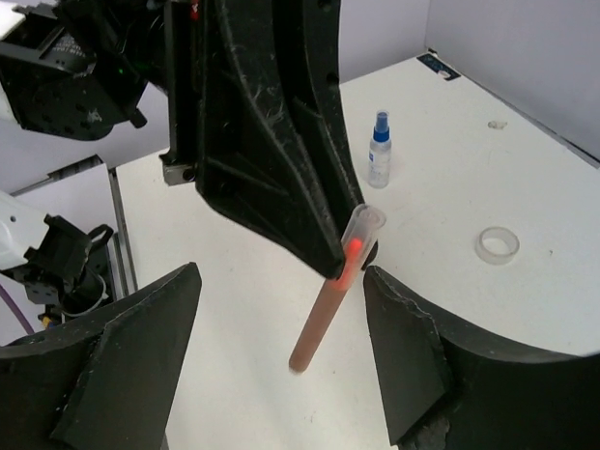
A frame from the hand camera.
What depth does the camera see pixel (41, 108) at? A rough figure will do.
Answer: It's roughly 24 cm from the lens.
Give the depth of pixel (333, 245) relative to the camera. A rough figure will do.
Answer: It's 14 cm away.
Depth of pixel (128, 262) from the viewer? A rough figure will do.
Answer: Approximately 57 cm.
